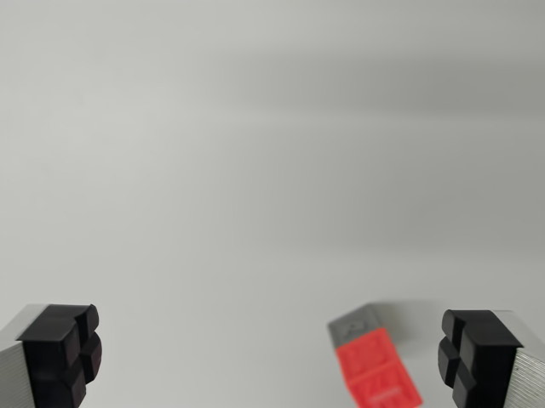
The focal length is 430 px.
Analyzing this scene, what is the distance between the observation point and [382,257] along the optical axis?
47.1 cm

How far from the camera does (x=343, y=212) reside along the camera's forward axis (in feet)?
1.497

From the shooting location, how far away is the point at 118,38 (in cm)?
40.6

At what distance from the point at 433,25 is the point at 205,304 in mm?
368

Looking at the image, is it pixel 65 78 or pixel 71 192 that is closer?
pixel 65 78

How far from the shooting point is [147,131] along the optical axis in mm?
429

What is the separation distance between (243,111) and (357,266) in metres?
0.206

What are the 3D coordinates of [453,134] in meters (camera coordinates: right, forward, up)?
(0.176, 0.438, 0.072)

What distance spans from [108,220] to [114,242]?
2.5cm

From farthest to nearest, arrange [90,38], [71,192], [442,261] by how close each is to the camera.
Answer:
[442,261], [71,192], [90,38]

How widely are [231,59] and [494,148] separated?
27.9cm

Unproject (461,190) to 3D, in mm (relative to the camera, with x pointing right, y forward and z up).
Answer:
(191, 454, 15)

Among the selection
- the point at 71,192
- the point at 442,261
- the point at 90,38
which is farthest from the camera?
the point at 442,261

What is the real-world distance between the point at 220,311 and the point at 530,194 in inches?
14.02

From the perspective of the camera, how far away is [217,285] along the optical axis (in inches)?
18.66

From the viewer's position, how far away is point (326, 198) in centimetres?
45.2

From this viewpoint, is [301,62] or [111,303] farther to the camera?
[111,303]

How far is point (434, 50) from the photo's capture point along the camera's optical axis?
41.7cm

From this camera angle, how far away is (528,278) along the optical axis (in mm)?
484

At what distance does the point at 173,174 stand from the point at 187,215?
4.5 centimetres

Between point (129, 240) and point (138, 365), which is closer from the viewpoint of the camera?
point (129, 240)

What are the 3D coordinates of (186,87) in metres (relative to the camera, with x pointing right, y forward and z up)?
(-0.090, 0.418, 0.115)

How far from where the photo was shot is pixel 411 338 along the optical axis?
499mm
